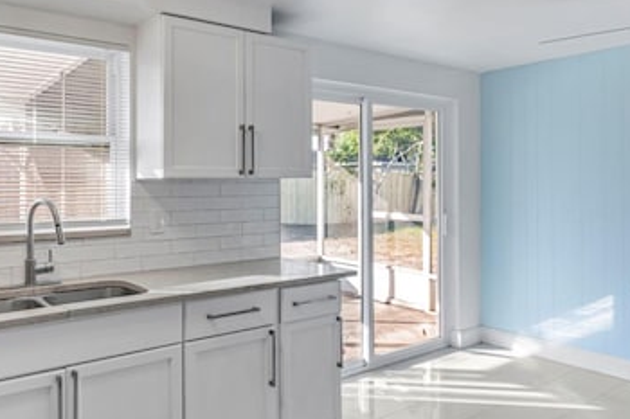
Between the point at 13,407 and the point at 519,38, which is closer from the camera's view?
the point at 13,407

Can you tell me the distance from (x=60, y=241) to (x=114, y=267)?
417 millimetres

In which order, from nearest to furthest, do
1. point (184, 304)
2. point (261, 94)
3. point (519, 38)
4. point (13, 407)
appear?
point (13, 407) → point (184, 304) → point (261, 94) → point (519, 38)

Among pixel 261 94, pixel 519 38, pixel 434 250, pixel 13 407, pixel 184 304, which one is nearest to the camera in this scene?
pixel 13 407

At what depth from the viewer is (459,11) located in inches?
127

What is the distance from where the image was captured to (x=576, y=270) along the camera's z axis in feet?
14.5

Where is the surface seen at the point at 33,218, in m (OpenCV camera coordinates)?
(-1.31, 0.04, 2.47)

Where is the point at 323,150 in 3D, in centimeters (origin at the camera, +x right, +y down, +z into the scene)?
(5, -44, 407)

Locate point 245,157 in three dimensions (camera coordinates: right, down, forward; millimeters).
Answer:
(-374, -279, 2911)

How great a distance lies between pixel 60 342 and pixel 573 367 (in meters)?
3.82

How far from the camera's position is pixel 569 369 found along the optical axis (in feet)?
14.3

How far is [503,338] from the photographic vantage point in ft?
16.0

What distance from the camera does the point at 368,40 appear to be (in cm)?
381

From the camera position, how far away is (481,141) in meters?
4.96

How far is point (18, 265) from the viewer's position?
96.9 inches

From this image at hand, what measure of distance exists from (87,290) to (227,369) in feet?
2.46

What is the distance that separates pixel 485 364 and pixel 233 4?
10.7 ft

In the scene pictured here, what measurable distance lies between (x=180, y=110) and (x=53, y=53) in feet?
2.29

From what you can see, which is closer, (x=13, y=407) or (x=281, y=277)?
(x=13, y=407)

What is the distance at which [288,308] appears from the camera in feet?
8.87

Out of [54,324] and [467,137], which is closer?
[54,324]

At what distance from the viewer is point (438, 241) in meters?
4.78

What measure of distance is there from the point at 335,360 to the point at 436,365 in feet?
5.63
